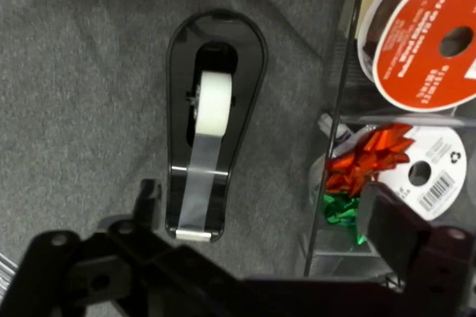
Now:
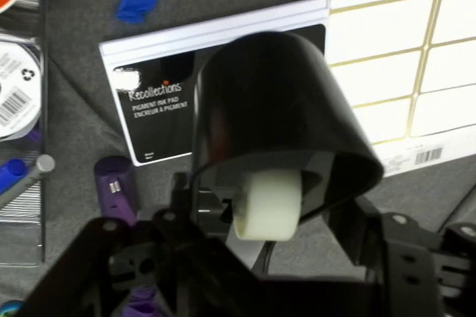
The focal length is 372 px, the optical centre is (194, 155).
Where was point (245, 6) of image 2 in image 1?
out of view
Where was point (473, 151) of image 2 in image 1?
out of view
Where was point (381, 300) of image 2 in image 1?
on the gripper
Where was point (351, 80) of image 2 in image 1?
out of view
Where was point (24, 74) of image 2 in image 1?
[452, 157]
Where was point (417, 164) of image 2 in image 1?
out of view
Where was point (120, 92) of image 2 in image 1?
out of view
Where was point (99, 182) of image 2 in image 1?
out of view
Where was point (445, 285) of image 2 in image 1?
on the gripper
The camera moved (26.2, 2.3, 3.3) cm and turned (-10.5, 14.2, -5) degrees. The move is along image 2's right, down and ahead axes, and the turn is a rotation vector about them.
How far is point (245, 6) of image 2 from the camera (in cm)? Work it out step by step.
In image 1: out of view, so can't triangulate
Depth ≈ 31.7 cm
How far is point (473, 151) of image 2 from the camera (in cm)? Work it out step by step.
In image 1: out of view, so can't triangulate
Depth ≈ 45.5 cm
